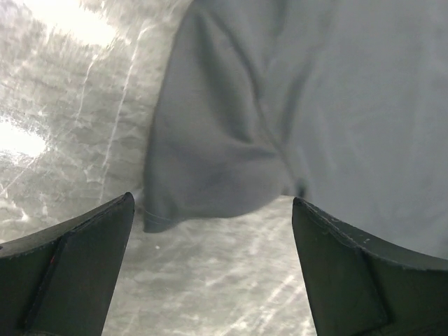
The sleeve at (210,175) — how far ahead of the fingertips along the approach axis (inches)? 2.2 inches along the approach axis.
